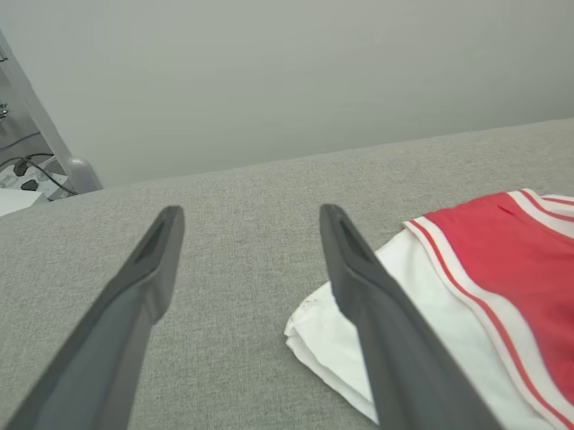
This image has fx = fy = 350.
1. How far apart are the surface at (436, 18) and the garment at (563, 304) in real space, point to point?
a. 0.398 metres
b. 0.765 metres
a. 0.398 metres
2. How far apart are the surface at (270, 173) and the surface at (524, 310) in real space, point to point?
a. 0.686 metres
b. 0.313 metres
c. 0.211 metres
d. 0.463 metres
c. 0.211 metres
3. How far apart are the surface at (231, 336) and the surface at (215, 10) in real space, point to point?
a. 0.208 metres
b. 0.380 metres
b. 0.380 metres
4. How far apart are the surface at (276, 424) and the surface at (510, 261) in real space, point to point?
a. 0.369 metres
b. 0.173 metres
b. 0.173 metres
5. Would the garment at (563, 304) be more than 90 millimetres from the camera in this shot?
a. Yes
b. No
a. Yes
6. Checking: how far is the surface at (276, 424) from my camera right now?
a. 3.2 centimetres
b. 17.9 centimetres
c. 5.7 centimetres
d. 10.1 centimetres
b. 17.9 centimetres
